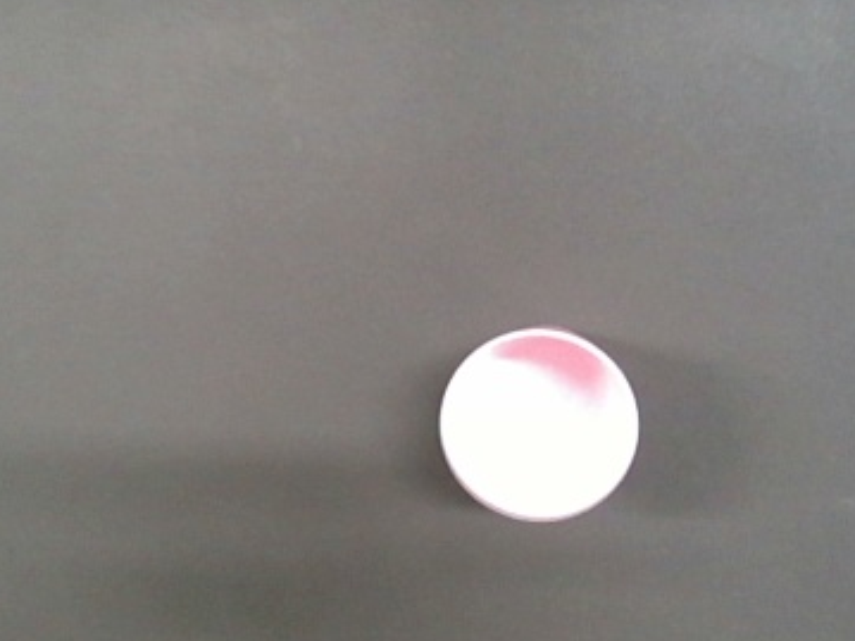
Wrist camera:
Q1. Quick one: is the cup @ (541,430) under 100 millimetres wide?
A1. Yes

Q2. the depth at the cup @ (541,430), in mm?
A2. 391 millimetres

